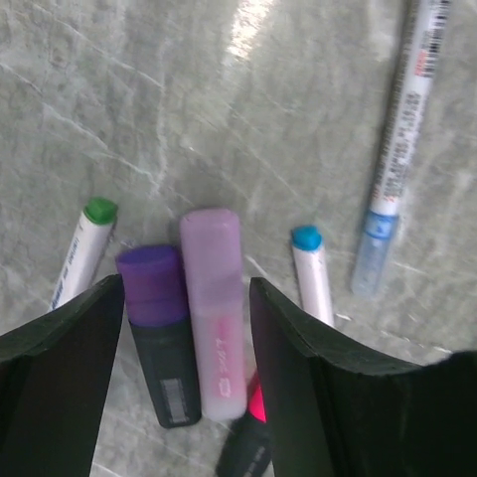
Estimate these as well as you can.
L/R of the pink highlighter w.r.t. gripper: right
gripper lateral delta to the green-capped white marker near (83, 257): left 4 cm
closer object to fingertips the blue pen vs the purple-capped dark marker near (158, 333): the purple-capped dark marker
left or right the blue-capped white marker near (312, 272): right
